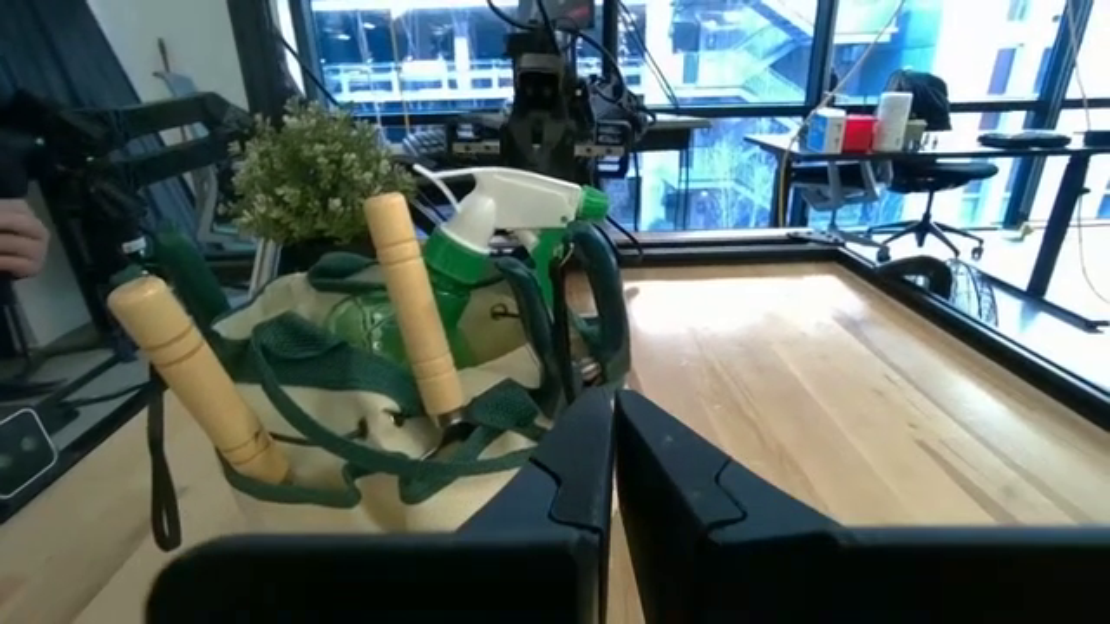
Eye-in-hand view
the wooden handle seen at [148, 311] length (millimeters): 93
